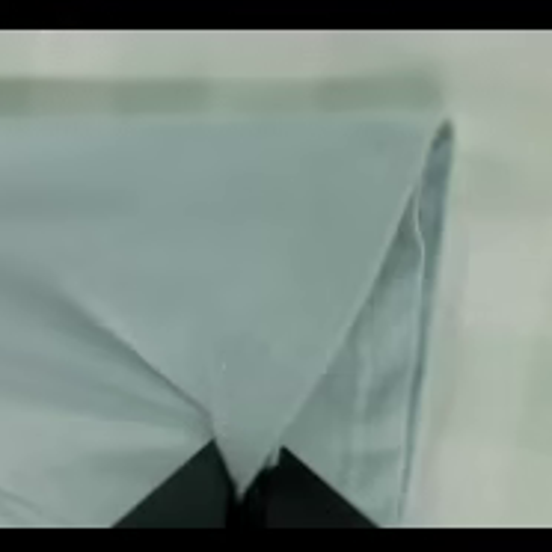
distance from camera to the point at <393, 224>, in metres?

approximately 0.230 metres

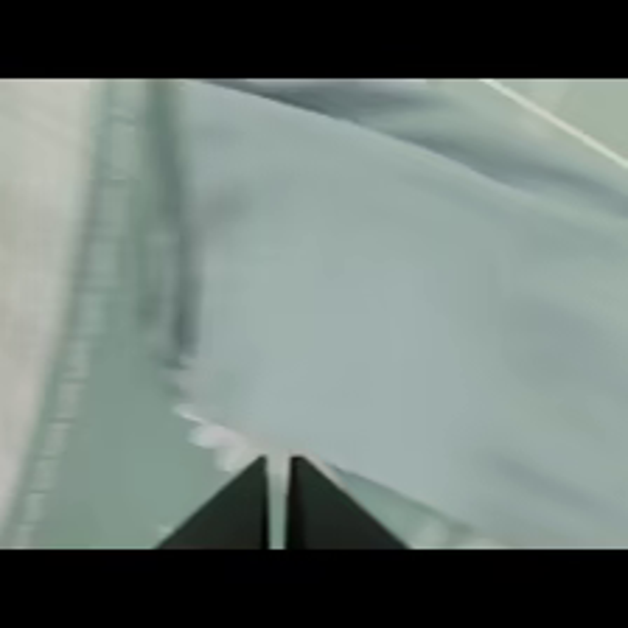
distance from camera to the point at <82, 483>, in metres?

approximately 0.465 metres

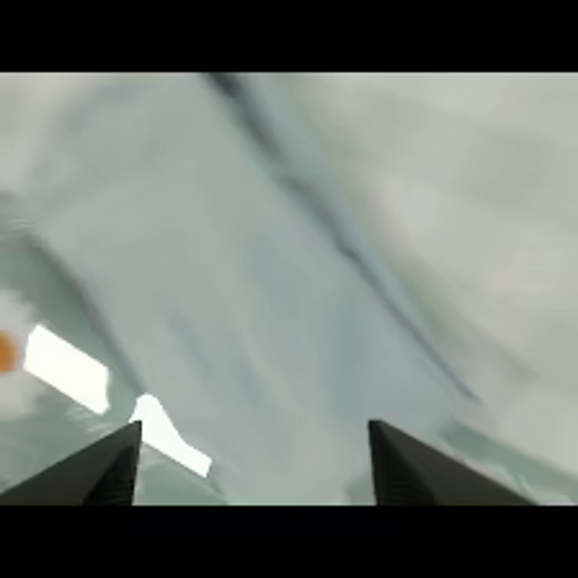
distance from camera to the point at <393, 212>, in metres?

approximately 0.334 metres

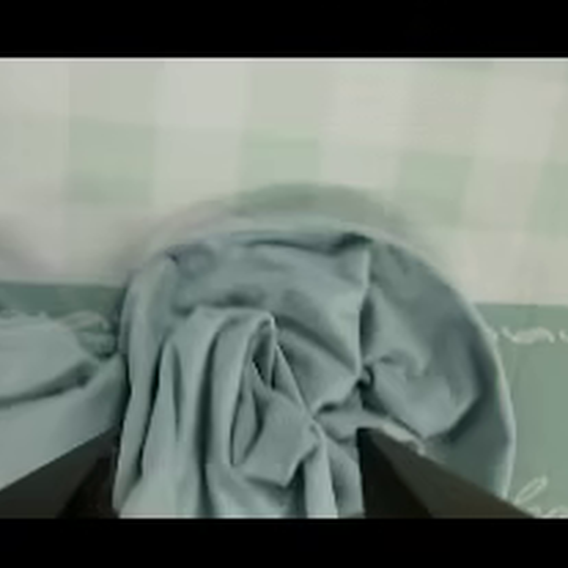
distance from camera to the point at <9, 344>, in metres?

approximately 0.302 metres

